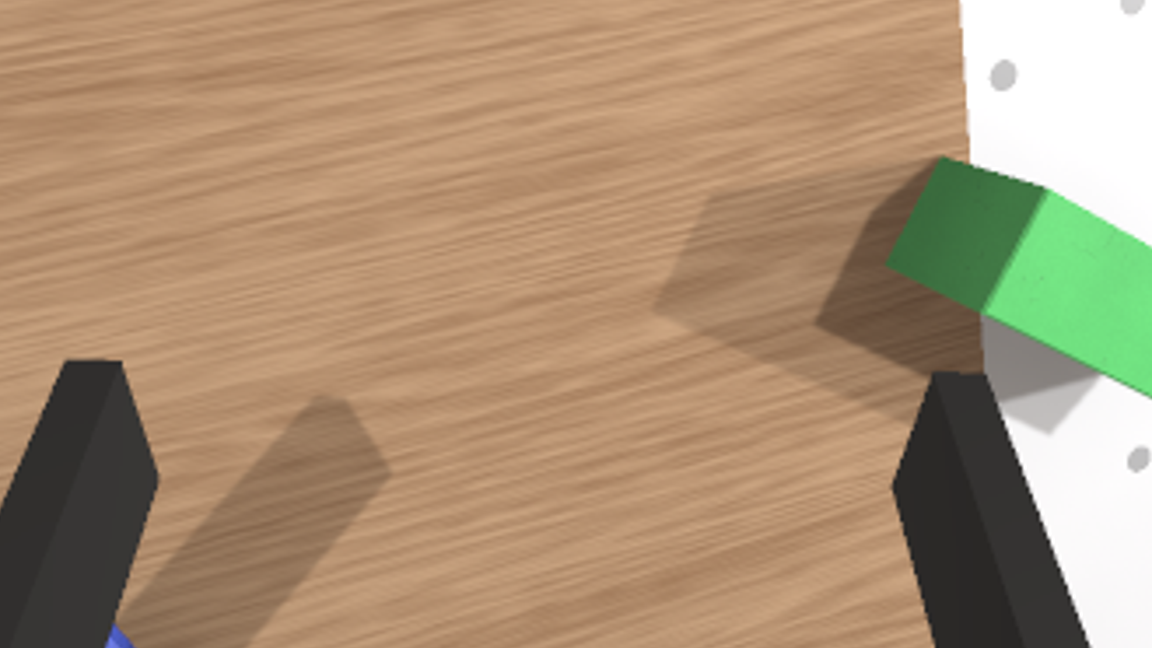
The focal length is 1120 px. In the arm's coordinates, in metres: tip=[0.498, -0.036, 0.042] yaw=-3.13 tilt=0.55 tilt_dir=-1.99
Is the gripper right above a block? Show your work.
Block: pixel (1083, 288)
Going straight down, the gripper lands at: (420, 236)
Gap right in the image ~ 0.112 m
Gap up in the image ~ -0.007 m
Image right, in the arm's axes = (cos(yaw), sin(yaw)) = (cos(-3.13), sin(-3.13)) = (-1.000, -0.012)
Image up, in the arm's axes = (-sin(yaw), cos(yaw)) = (0.012, -1.000)
Move = gap right * image right + gap up * image up = 0.112 * (-1.000, -0.012) + (-0.007) * (0.012, -1.000) = (-0.112, 0.006) m
New position = tip + move = (0.498, -0.036) + (-0.112, 0.006) = (0.386, -0.030) m
Distance to move = sqrt((-0.112)**2 + 0.006**2) = 0.112 m
Lined up (within 0.02 m)? 0.112 >= 0.02, so no
